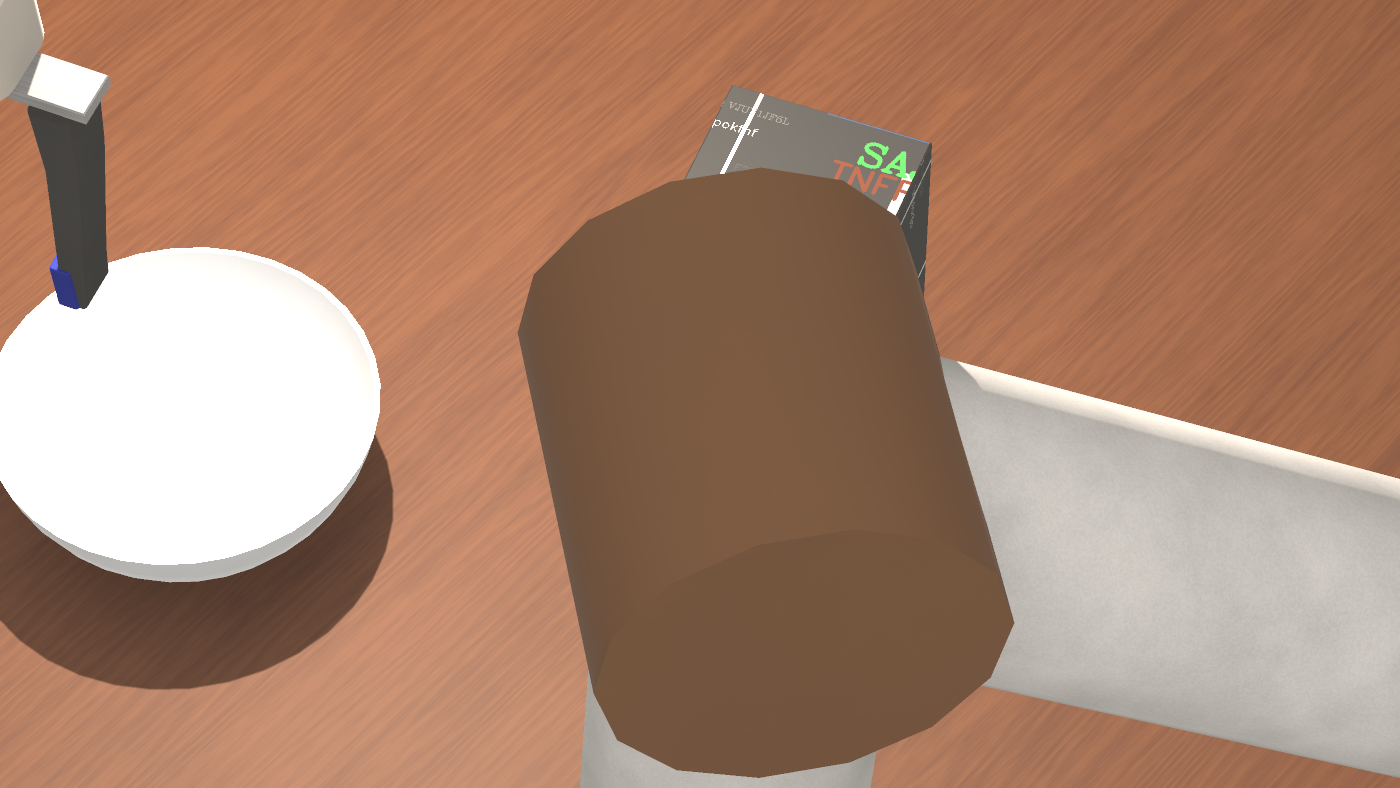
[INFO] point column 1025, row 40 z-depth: 2.27 meters
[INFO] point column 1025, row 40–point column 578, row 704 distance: 0.44 meters
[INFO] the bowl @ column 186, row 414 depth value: 2.13 meters
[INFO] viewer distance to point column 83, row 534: 2.07 meters
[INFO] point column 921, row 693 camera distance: 1.15 meters
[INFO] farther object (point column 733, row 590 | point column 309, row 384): point column 309, row 384
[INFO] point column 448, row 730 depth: 2.03 meters
